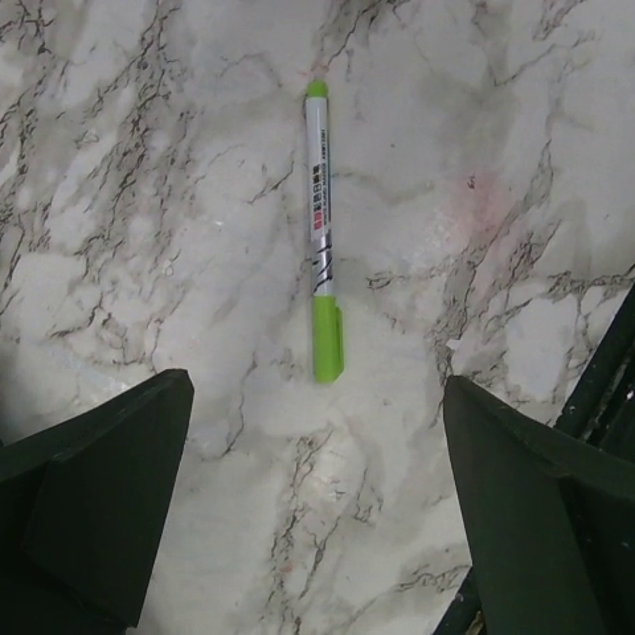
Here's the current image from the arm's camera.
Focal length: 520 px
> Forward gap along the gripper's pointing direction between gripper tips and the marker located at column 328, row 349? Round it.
roughly 7 cm
